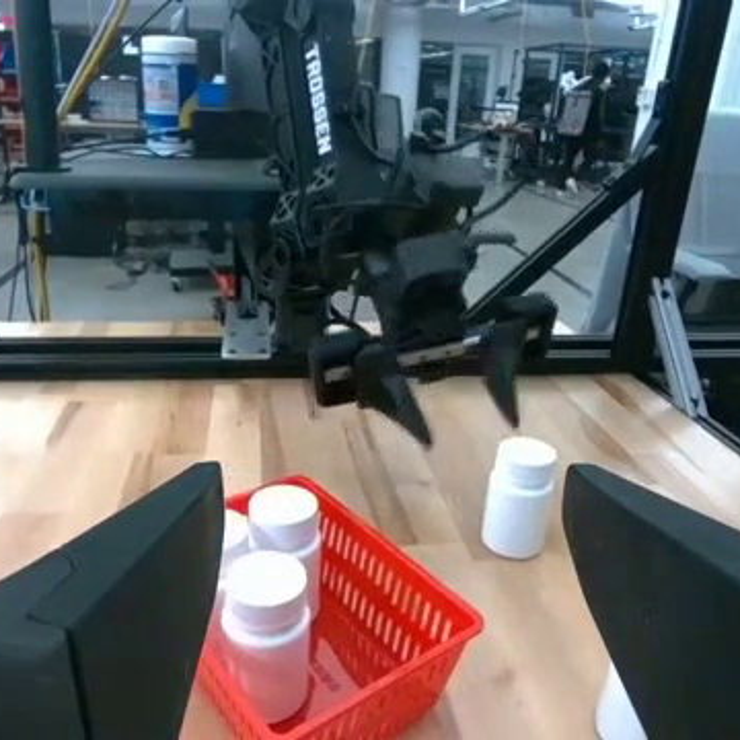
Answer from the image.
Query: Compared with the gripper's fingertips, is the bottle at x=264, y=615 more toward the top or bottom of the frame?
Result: The bottle at x=264, y=615 is closer to the bottom edge than the gripper's fingertips.
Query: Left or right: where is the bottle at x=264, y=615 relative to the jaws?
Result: Should be left.
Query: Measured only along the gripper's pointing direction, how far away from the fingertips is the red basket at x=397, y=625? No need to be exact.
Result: Around 0.17 m forward.
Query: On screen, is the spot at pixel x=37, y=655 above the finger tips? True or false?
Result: False.
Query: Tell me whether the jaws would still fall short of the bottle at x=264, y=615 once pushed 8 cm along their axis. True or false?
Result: True
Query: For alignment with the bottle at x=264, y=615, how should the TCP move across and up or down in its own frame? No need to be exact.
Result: Go 0.04 m left and 0.13 m down.
